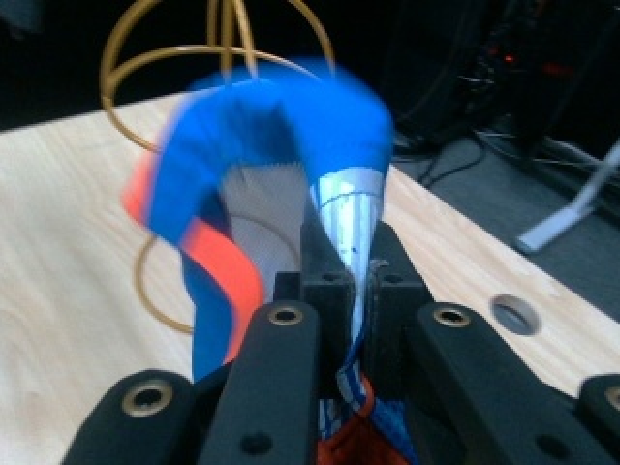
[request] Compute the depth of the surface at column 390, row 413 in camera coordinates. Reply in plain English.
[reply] The surface at column 390, row 413 is at a depth of 0.084 m.
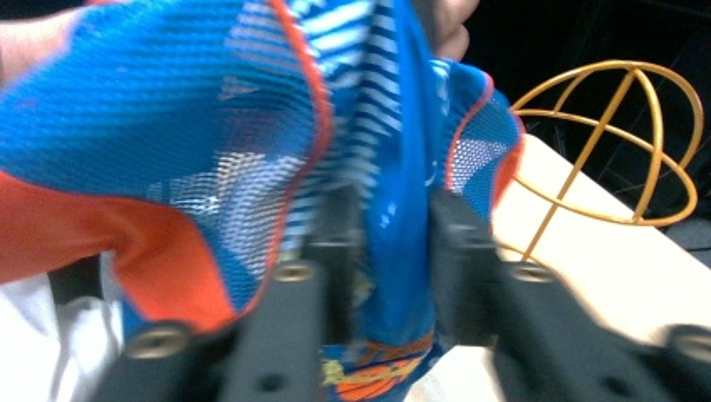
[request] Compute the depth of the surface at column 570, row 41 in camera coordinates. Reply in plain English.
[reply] The surface at column 570, row 41 is at a depth of 1.229 m.
